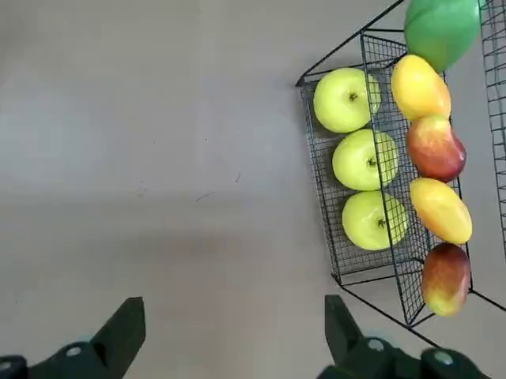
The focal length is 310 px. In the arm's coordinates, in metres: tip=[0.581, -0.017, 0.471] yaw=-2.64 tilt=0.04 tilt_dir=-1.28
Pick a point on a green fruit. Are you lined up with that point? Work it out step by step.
Green fruit: at (441, 28)
Spot straight below the gripper: (248, 201)
Offset right in the picture ≈ 0.216 m
Offset up in the picture ≈ 0.218 m
Picture right, in the arm's axes = (cos(yaw), sin(yaw)) = (cos(-2.64), sin(-2.64)) = (-0.877, -0.481)
Picture up, in the arm's axes = (-sin(yaw), cos(yaw)) = (0.481, -0.877)
Move = offset right × picture right + offset up × picture up = 0.216 × (-0.877, -0.481) + 0.218 × (0.481, -0.877) = (-0.085, -0.295) m
Target = tip + move = (0.581, -0.017) + (-0.085, -0.295) = (0.496, -0.312) m
Length of the move = √((-0.085)² + (-0.295)²) = 0.307 m
Lined up (within 0.02 m)? 0.307 ≥ 0.02, so no
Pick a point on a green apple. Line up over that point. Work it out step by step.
Green apple: at (356, 165)
Spot straight below the gripper: (248, 201)
Offset right in the picture ≈ 0.180 m
Offset up in the picture ≈ 0.070 m
Picture right, in the arm's axes = (cos(yaw), sin(yaw)) = (cos(-2.64), sin(-2.64)) = (-0.877, -0.481)
Picture up, in the arm's axes = (-sin(yaw), cos(yaw)) = (0.481, -0.877)
Move = offset right × picture right + offset up × picture up = 0.180 × (-0.877, -0.481) + 0.070 × (0.481, -0.877) = (-0.124, -0.148) m
Target = tip + move = (0.581, -0.017) + (-0.124, -0.148) = (0.457, -0.165) m
Length of the move = √((-0.124)² + (-0.148)²) = 0.193 m
Lined up already (within 0.02 m)? 0.193 ≥ 0.02, so no
